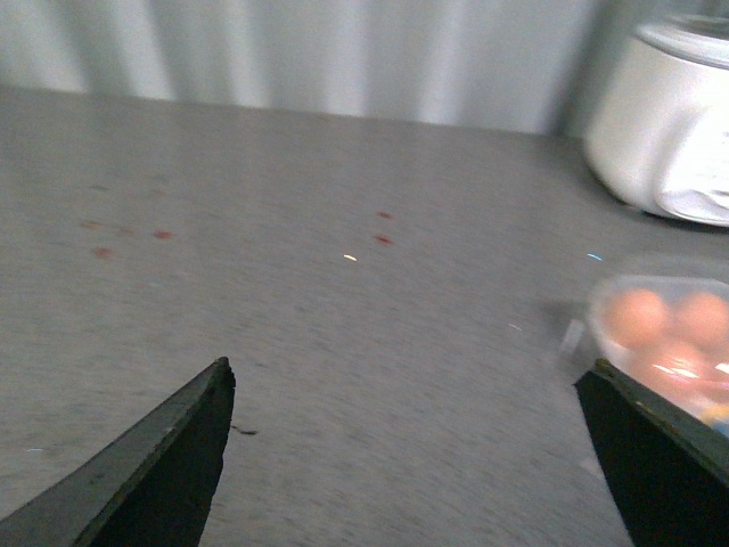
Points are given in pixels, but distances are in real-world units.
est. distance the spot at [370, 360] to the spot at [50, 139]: 54 centimeters
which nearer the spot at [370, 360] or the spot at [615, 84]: the spot at [370, 360]
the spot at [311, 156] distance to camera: 60 centimeters
